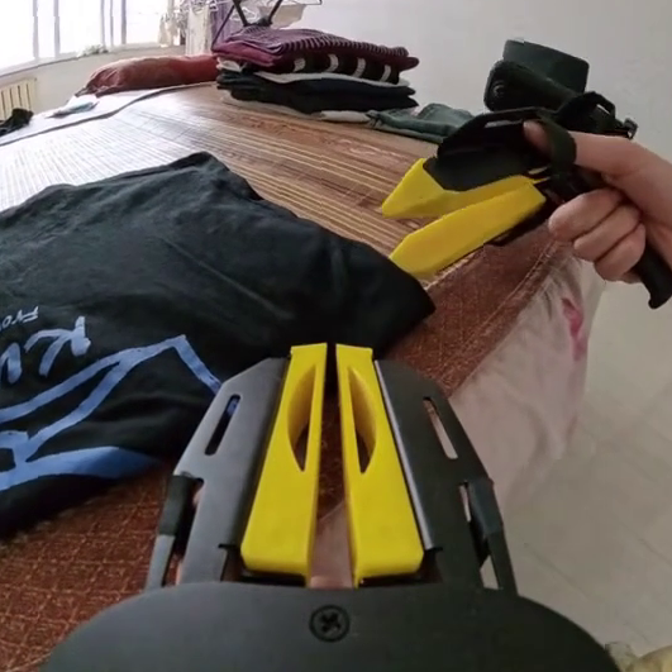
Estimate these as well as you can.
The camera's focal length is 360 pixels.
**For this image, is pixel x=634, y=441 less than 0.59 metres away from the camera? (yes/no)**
No

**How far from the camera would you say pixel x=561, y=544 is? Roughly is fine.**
About 0.98 metres

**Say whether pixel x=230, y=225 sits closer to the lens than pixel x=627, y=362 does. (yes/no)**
Yes

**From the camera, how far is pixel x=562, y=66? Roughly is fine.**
About 1.58 metres

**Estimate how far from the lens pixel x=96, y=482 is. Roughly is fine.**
About 0.16 metres

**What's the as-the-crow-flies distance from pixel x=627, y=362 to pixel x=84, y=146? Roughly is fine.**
About 2.49 metres

